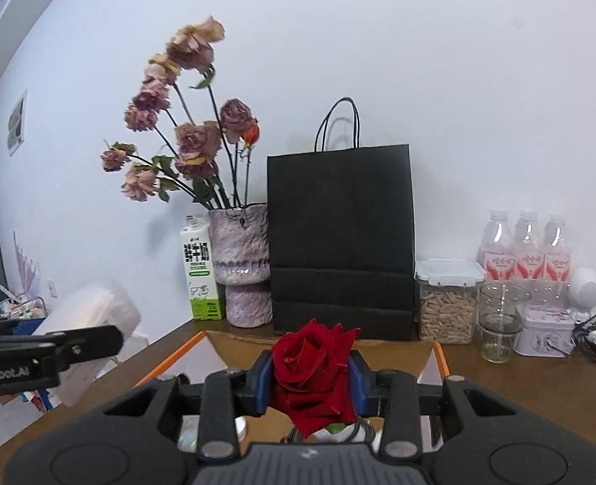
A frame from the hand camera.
I want to know how far the surface at (332, 149) is from the camera.
1) 30 centimetres
2) 60 centimetres
Answer: 2)
Distance of the surface at (97, 393) from the lens?
1) 56 centimetres
2) 84 centimetres
3) 38 centimetres
Answer: 3)
Taking 100 centimetres as the threshold, is the surface at (254, 177) beyond it from the camera?
1) No
2) Yes
Answer: 1)
